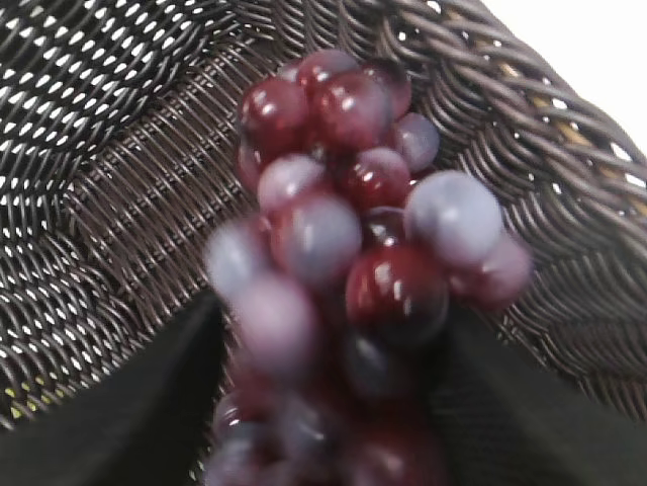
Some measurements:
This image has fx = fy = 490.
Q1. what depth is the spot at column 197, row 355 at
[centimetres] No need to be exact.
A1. The spot at column 197, row 355 appears at a camera distance of 11 cm.

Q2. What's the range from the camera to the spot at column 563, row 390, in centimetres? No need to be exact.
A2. The range from the camera to the spot at column 563, row 390 is 8 cm.

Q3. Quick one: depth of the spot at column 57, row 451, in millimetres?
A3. The distance between the lens and the spot at column 57, row 451 is 64 mm.

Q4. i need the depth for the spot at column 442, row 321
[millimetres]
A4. Seen from the camera, the spot at column 442, row 321 lies at a depth of 104 mm.

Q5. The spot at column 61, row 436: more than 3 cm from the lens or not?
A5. Yes.

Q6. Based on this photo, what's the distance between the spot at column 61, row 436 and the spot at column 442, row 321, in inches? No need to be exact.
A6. The 3D distance between the spot at column 61, row 436 and the spot at column 442, row 321 comes to 3 in.

